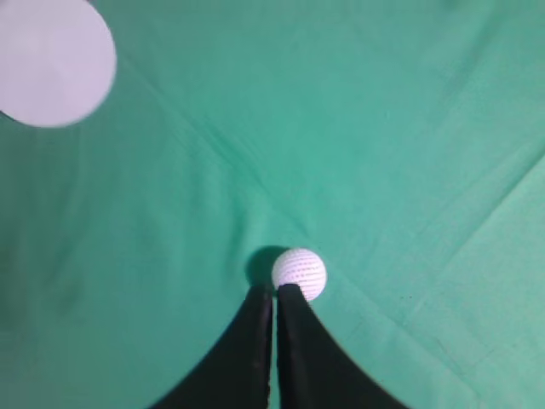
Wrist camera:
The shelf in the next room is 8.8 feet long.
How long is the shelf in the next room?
The shelf in the next room is 8.8 feet long.
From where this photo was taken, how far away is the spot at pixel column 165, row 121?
36.8 centimeters
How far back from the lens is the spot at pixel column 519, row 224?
33.6 centimeters
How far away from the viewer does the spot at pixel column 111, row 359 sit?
33.9 centimeters
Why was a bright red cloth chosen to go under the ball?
The cloth under the ball is green, not red.
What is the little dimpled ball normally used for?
Playing golf
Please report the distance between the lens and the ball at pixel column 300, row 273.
30.1 centimeters
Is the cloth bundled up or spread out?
Spread out
